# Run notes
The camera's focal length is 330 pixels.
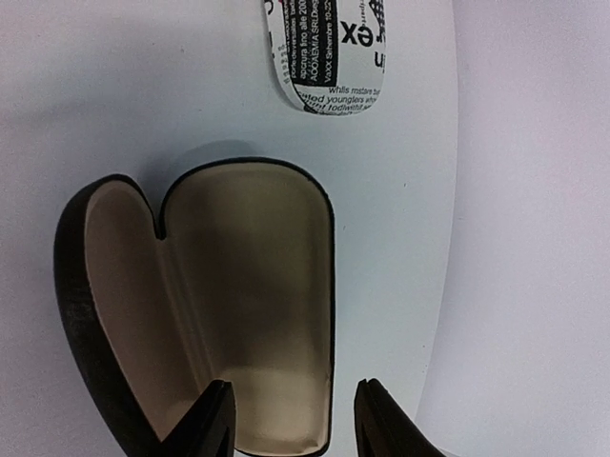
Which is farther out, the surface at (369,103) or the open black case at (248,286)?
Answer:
surface at (369,103)
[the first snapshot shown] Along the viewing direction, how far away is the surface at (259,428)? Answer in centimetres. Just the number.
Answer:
14.0
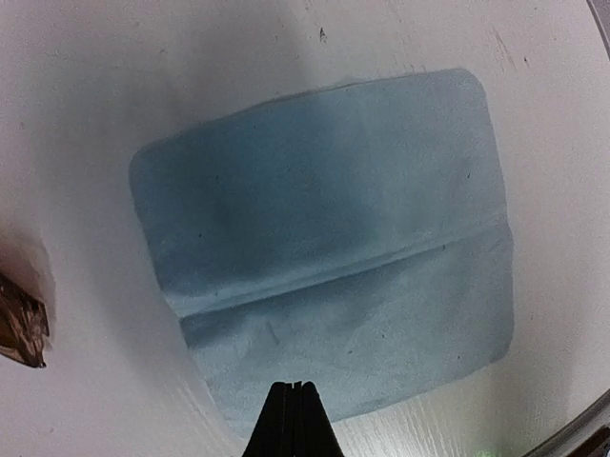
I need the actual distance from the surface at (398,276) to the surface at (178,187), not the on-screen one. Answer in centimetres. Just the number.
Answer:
8.8
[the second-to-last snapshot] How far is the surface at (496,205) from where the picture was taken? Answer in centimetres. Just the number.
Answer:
41.5
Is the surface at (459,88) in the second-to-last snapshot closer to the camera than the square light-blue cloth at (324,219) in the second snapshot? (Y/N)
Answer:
N
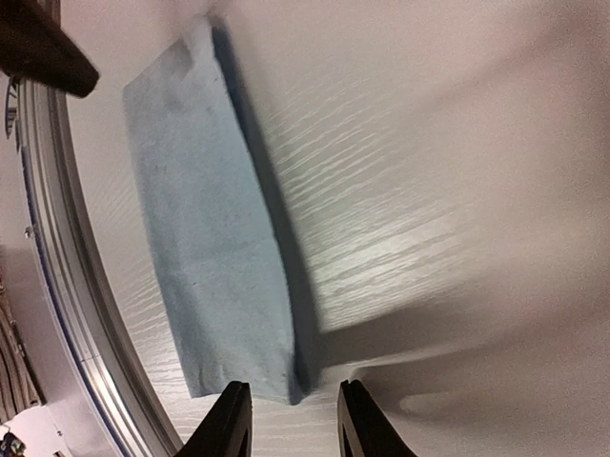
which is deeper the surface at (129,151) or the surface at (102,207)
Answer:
surface at (102,207)
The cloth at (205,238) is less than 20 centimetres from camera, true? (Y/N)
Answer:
Y
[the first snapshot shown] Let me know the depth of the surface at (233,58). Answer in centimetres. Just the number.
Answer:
12.5
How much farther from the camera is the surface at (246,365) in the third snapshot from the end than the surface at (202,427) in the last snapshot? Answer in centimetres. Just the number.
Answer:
6.2
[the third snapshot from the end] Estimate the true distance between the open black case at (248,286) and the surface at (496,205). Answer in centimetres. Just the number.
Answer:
42.8
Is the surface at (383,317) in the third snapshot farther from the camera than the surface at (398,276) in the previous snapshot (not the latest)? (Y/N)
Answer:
N
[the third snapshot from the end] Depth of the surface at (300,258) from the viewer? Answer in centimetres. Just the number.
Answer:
11.6
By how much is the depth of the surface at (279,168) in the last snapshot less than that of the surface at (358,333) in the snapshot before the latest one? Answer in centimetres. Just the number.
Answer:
2.7
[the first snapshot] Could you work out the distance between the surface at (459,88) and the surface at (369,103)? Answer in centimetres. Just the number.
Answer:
34.5
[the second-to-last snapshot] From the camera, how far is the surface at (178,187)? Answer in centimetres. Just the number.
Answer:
10.9
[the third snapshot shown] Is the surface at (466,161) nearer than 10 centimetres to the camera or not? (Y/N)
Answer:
Y
